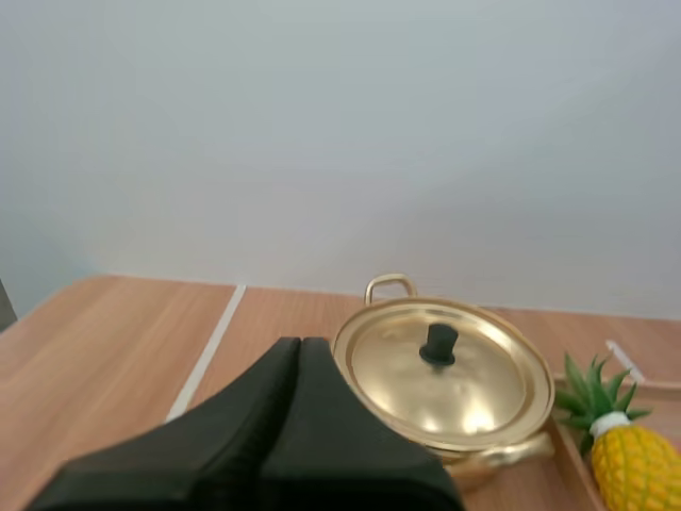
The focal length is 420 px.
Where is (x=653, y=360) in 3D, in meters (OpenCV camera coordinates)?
(0.340, 0.118, 0.455)

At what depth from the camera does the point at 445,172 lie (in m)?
0.460

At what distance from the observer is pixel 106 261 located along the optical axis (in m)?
0.538

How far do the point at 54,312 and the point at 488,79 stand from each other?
0.535 meters

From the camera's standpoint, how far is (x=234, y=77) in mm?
424

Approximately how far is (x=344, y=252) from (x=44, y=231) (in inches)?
15.12

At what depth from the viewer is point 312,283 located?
536 mm

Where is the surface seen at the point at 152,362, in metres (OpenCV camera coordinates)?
(-0.193, 0.107, 0.406)

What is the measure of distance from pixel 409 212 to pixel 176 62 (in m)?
0.295

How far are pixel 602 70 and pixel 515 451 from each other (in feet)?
1.223

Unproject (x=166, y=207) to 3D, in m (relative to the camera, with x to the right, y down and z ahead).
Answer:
(-0.219, -0.057, 0.498)

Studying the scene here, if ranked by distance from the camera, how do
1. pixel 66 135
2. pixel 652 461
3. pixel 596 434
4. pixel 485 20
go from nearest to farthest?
pixel 652 461
pixel 596 434
pixel 485 20
pixel 66 135

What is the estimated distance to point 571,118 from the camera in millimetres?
425

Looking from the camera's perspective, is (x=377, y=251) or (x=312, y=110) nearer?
(x=312, y=110)

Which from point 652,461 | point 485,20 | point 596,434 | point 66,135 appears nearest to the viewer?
point 652,461

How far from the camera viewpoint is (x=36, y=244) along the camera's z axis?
532 millimetres

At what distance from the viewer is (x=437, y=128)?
17.23 inches

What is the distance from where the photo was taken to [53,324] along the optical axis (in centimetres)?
44.6

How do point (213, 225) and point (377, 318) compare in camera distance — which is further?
point (213, 225)

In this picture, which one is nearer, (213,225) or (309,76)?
(309,76)

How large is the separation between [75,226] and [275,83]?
1.040 ft

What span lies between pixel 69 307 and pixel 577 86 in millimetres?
602

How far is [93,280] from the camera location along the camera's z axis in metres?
0.527
